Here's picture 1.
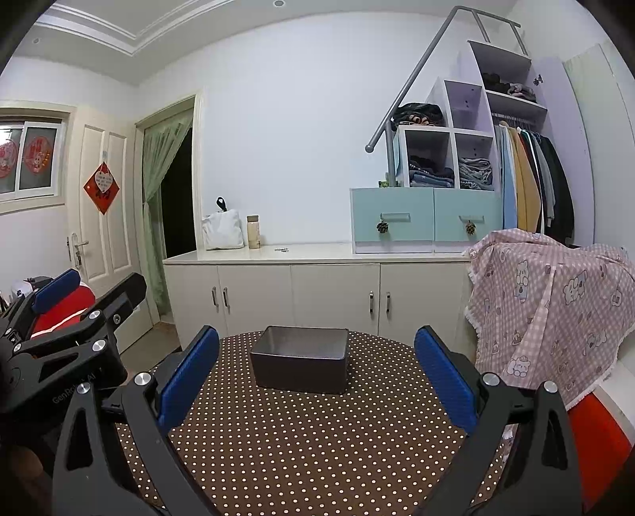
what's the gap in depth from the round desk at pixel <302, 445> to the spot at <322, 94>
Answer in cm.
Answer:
Around 106.8 cm, I think.
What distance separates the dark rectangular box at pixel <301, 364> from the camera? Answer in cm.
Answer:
32.3 cm, roughly.
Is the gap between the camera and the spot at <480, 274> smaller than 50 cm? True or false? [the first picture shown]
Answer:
false
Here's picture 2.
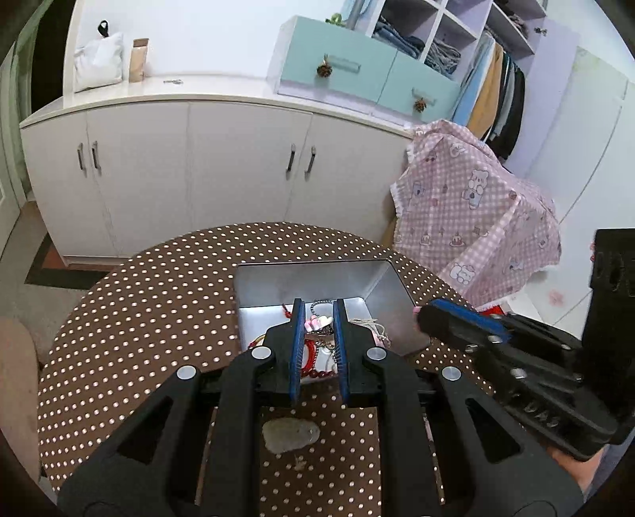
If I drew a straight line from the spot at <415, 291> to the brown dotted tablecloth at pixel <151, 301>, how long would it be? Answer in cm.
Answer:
About 30.7 cm apart.
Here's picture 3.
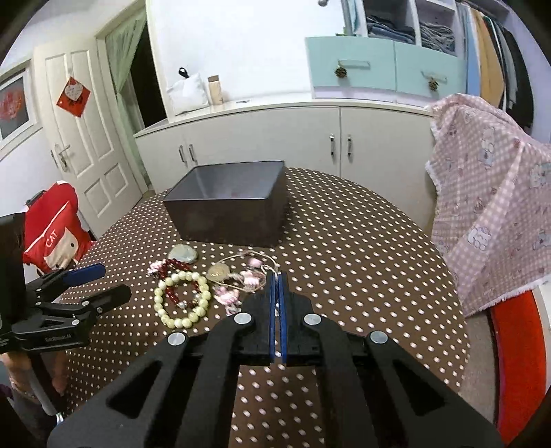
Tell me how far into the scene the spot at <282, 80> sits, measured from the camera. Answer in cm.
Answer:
Somewhere near 105.3 cm.
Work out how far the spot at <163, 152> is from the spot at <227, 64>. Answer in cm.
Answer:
I'd say 67.8 cm.
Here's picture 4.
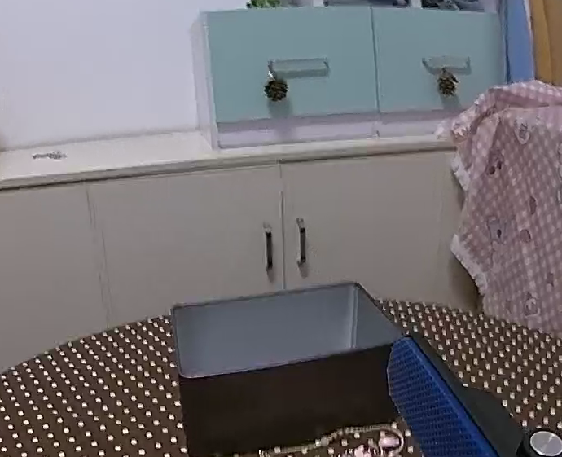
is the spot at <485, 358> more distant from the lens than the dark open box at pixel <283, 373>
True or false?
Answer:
true
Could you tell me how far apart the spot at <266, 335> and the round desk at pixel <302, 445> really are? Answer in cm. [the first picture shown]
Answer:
Close to 20.0 cm.
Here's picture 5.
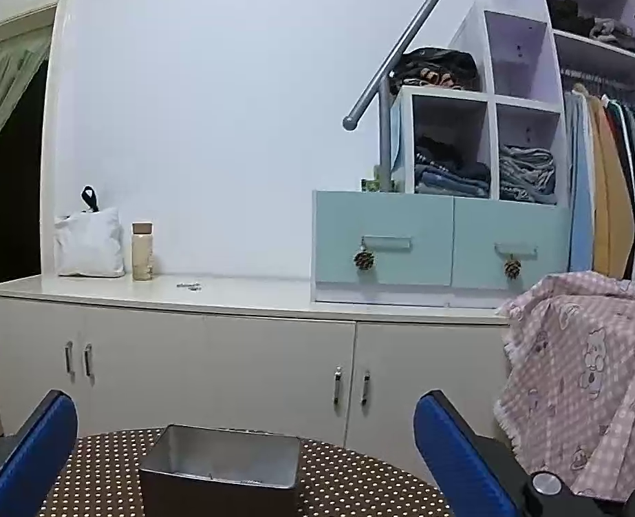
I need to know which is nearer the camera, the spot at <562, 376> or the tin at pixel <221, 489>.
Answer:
The nearer one is the tin at pixel <221, 489>.
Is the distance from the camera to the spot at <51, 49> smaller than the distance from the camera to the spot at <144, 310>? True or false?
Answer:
false
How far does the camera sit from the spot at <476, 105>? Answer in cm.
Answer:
Maybe 110.7 cm.
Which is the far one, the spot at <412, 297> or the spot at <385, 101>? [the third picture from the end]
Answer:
The spot at <385, 101>, I'd say.
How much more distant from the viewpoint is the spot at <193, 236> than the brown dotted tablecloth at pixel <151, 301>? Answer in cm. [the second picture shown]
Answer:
About 7.5 cm.
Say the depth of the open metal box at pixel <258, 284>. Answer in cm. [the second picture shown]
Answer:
Looks like 19.5 cm.
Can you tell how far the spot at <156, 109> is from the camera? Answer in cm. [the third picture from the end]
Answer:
Looks like 178.1 cm.
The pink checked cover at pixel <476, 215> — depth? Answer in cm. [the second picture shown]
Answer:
Approximately 65.2 cm.
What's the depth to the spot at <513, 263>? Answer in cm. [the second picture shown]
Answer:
Roughly 78.1 cm from the viewpoint.
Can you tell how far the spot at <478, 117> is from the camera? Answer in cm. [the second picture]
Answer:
Depth: 78.7 cm.
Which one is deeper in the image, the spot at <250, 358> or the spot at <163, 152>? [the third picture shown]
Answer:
the spot at <163, 152>
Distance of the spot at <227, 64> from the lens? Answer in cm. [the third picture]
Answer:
Approximately 103.5 cm.
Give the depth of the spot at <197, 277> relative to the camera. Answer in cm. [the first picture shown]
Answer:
The camera is 115.6 cm from the spot at <197, 277>.
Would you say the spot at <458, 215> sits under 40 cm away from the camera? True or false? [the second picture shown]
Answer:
false
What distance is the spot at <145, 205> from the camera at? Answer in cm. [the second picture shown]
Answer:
About 71.1 cm.
